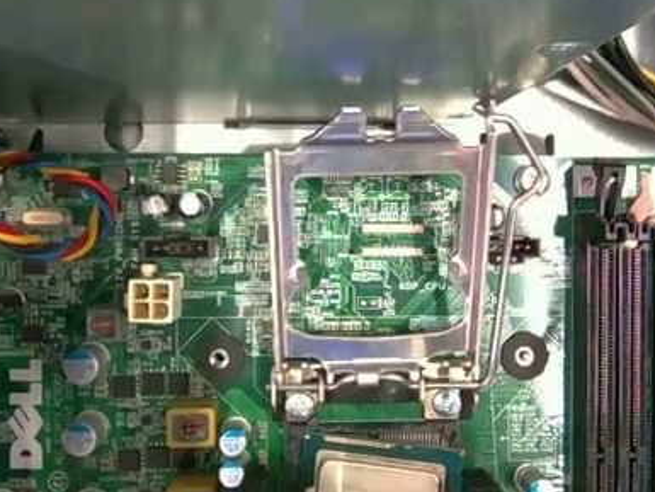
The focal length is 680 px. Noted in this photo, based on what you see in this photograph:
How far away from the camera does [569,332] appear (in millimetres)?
169

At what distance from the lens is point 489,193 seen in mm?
142

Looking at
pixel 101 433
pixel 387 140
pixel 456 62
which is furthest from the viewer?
pixel 101 433

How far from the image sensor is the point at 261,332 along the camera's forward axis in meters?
0.165

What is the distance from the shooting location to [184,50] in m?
0.099

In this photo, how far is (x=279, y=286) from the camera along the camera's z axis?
149mm

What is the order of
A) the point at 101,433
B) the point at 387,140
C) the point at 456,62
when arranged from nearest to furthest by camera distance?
the point at 456,62
the point at 387,140
the point at 101,433

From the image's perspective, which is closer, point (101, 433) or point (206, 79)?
point (206, 79)

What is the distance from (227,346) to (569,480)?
3.64 inches

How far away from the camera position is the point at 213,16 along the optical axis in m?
0.083

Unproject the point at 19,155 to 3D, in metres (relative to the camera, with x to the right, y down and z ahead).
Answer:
(-0.065, -0.019, 0.140)

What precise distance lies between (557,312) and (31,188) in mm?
133

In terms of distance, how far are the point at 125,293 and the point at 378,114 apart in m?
0.072

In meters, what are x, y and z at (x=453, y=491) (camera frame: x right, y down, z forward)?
(0.029, 0.056, 0.156)

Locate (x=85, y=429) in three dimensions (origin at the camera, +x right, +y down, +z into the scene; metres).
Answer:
(-0.056, 0.042, 0.156)

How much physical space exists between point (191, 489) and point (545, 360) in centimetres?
9.2

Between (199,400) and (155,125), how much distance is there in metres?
0.069

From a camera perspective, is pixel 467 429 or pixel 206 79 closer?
pixel 206 79

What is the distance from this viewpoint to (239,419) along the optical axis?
0.543ft

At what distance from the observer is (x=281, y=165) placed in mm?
140

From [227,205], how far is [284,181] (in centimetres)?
2.8

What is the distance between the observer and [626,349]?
16.5 cm
